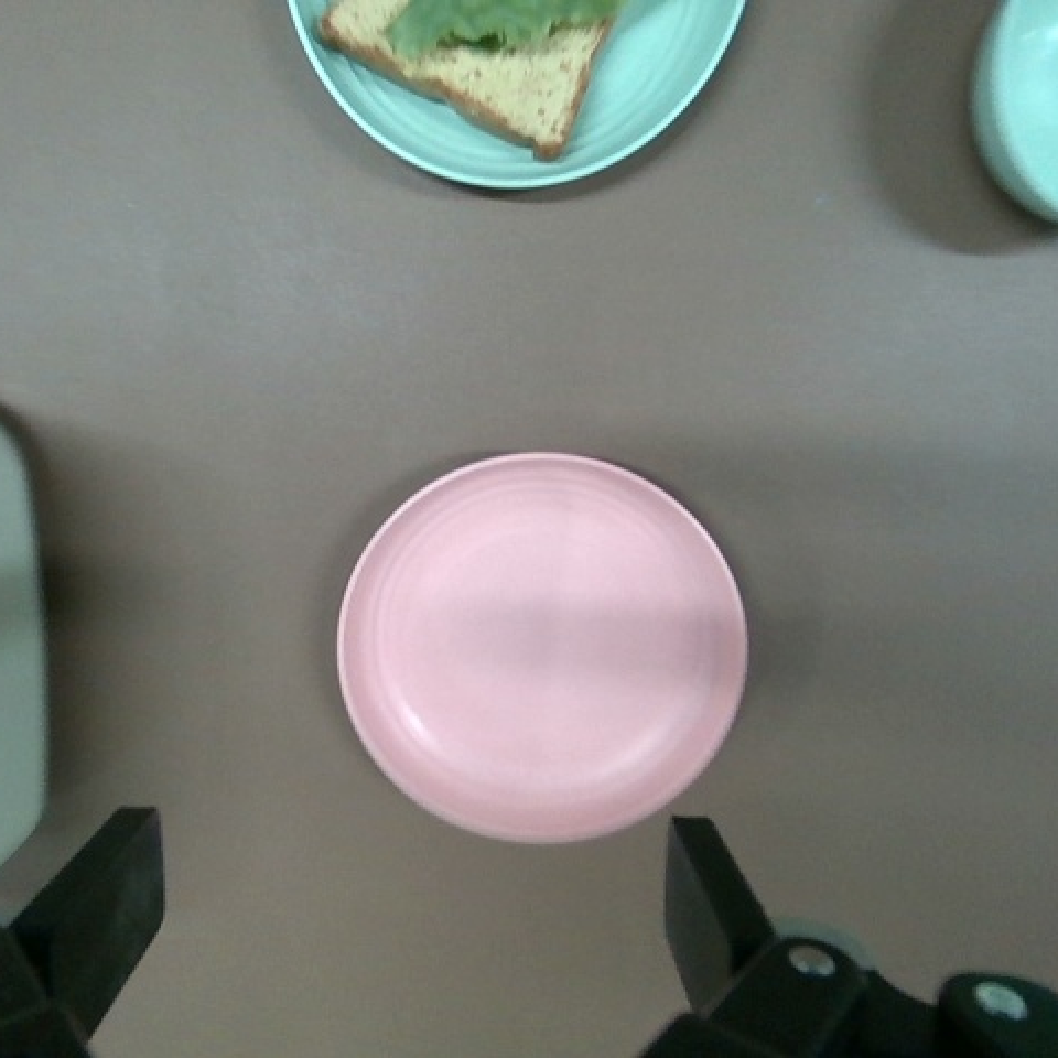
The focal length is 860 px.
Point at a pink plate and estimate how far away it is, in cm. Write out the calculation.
Pixel: (543, 644)
Edges: (338, 648), (746, 648)
Size in pixels = 746 - 338 = 408 px
True size: about 20.2 cm
Distance from the camera = focal length * true size / size in pixels = 860 * 20.2 / 408 = 42.6 cm
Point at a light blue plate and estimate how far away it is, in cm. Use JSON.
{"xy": [666, 45], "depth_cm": 37.1}
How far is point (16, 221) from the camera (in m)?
0.404
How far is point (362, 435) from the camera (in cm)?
42.0
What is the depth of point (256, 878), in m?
0.473
